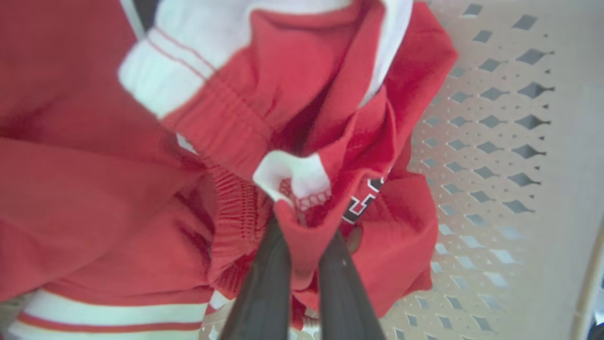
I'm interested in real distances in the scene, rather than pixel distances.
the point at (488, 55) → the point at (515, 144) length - 4.1 cm.
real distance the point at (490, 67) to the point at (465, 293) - 10.7 cm.
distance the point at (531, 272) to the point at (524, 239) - 1.4 cm.
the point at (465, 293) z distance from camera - 11.2 cm.
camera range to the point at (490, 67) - 9.7 cm.
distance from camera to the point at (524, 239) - 9.6 cm.
